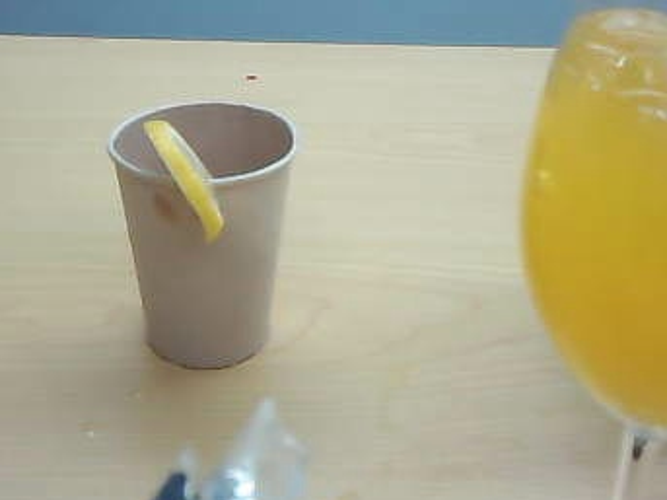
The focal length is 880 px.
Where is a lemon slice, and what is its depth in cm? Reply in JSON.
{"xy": [189, 172], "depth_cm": 28.8}
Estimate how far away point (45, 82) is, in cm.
64.5
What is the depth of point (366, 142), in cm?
56.4
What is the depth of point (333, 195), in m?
0.500
